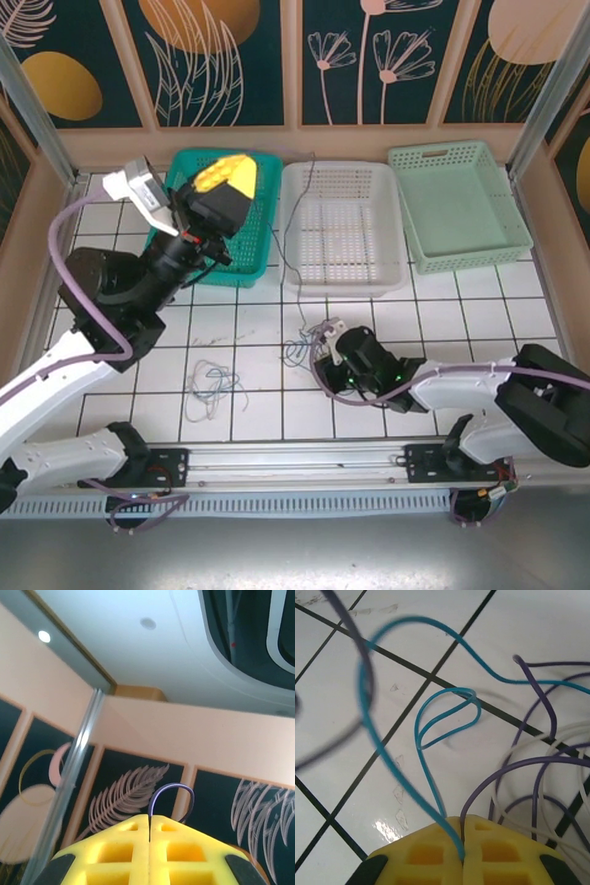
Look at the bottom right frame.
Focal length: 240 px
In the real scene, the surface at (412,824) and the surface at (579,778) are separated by eighty-one millimetres, point to point.
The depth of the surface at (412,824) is one hundred twenty-two millimetres.
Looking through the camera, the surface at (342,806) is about one hundred forty millimetres away.
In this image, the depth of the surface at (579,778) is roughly one hundred millimetres.
